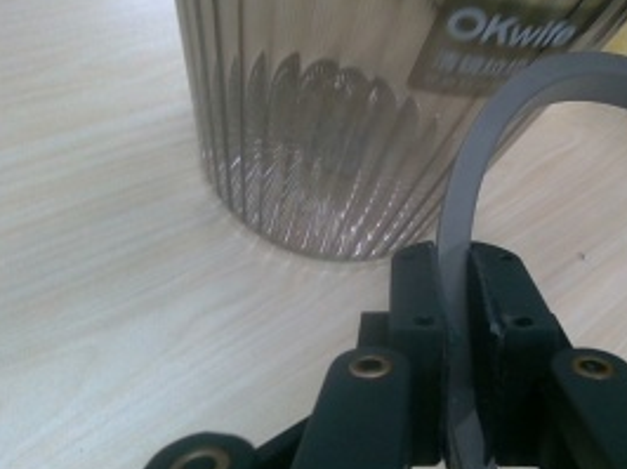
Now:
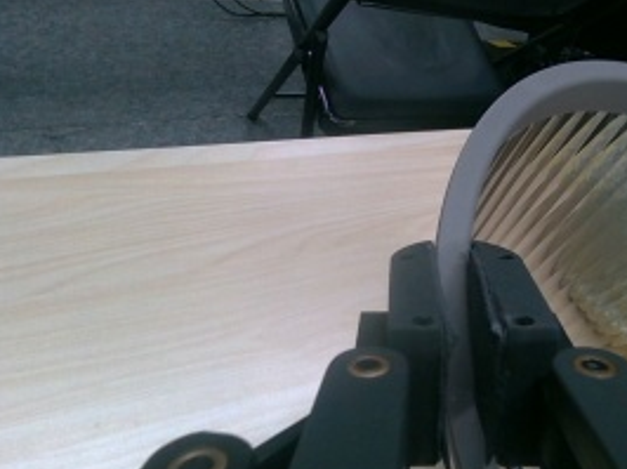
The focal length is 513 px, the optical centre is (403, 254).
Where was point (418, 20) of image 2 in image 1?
out of view
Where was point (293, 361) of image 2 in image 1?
[136, 87]
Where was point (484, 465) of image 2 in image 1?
on the gripper
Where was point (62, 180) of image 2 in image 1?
out of view
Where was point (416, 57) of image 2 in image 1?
out of view
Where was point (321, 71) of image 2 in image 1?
out of view
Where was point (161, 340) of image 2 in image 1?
out of view
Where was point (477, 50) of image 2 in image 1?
out of view
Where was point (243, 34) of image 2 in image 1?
out of view
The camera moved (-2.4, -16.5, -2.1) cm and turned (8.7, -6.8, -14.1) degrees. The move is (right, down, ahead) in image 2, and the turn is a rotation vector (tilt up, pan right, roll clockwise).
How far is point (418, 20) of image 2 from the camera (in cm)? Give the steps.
In image 1: out of view, so can't triangulate
Estimated depth ≈ 101.7 cm
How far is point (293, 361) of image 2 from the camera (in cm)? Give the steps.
In image 1: (136, 87)
Lens distortion: small
Corrected for the turn = (136, 87) rotated by (-8.7, 6.8, 14.1) degrees = (253, 128)
Shift in y = 128 − 361 = -233 px
Pixels from centre = 128 − 254 = -126 px
Depth = (focal length × move down − pixels from centre × move ahead) / shift = (513 × (-16.5) − (-126) × (-2.1)) / (-233) = (-8464.5 − 264.6) / (-233) = -8729.1 / (-233) = 37.5 cm
